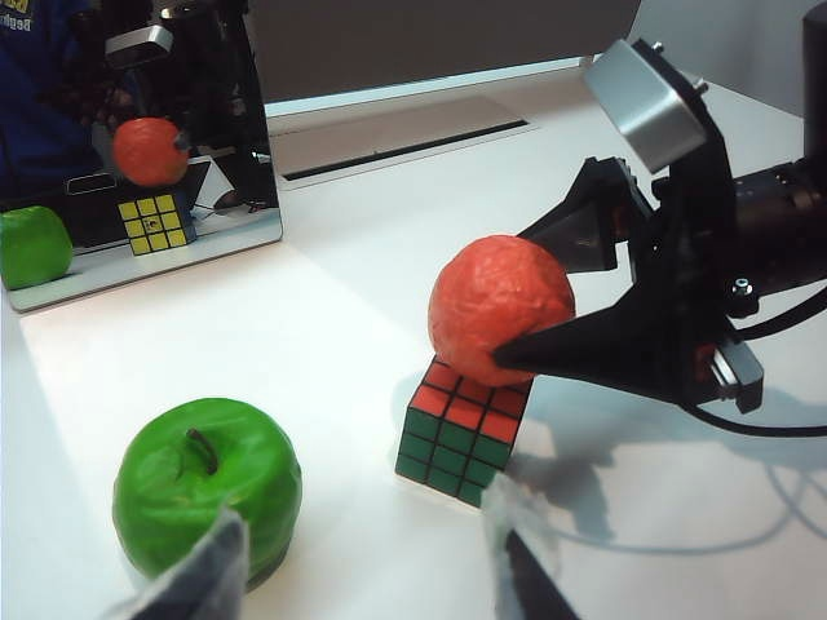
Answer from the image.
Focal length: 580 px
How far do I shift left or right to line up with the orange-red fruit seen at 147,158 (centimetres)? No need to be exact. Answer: Seen from the wrist camera, the orange-red fruit seen at 147,158 is offset from the fingertips by 18 cm to the left.
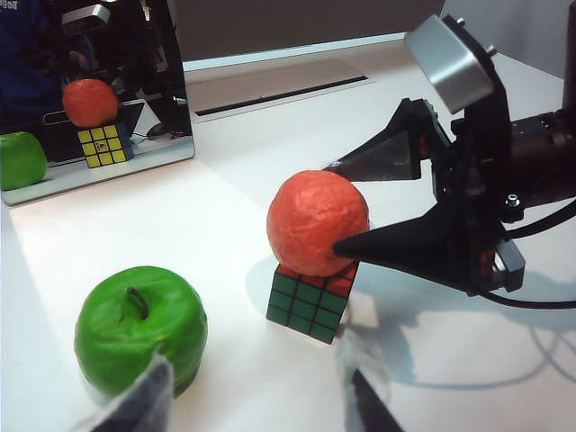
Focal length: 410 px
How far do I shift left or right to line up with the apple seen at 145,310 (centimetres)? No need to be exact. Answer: Seen from the wrist camera, the apple seen at 145,310 is offset from the fingertips by 8 cm to the left.
